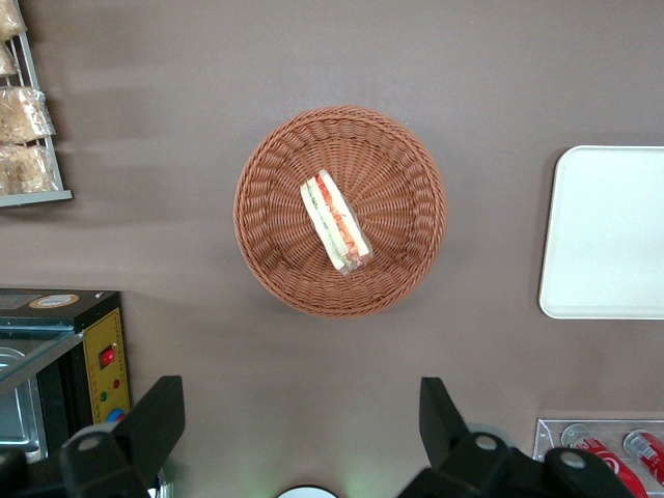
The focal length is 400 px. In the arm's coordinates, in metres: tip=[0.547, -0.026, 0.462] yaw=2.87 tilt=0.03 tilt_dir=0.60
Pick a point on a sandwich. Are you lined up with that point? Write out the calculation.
Sandwich: pixel (334, 220)
Where the gripper would land: (329, 242)
Error right in the picture ≈ 0.006 m
Error up in the picture ≈ 0.027 m
Picture right, in the arm's axes = (cos(yaw), sin(yaw)) = (cos(2.87), sin(2.87)) = (-0.963, 0.268)
Picture up, in the arm's axes = (-sin(yaw), cos(yaw)) = (-0.268, -0.963)
Move = error right × picture right + error up × picture up = 0.006 × (-0.963, 0.268) + 0.027 × (-0.268, -0.963) = (-0.013, -0.024) m
New position = tip + move = (0.547, -0.026) + (-0.013, -0.024) = (0.534, -0.050) m
Length of the move = √((-0.013)² + (-0.024)²) = 0.027 m
Lined up (within 0.02 m)? 0.027 ≥ 0.02, so no
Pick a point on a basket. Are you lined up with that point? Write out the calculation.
Basket: pixel (275, 260)
Where the gripper would land: (329, 242)
Error right in the picture ≈ -0.084 m
Error up in the picture ≈ -0.041 m
Picture right, in the arm's axes = (cos(yaw), sin(yaw)) = (cos(2.87), sin(2.87)) = (-0.963, 0.268)
Picture up, in the arm's axes = (-sin(yaw), cos(yaw)) = (-0.268, -0.963)
Move = error right × picture right + error up × picture up = -0.084 × (-0.963, 0.268) + (-0.041) × (-0.268, -0.963) = (0.092, 0.017) m
New position = tip + move = (0.547, -0.026) + (0.092, 0.017) = (0.639, -0.009) m
Length of the move = √(0.092² + 0.017²) = 0.094 m
Lined up (within 0.02 m)? 0.094 ≥ 0.02, so no
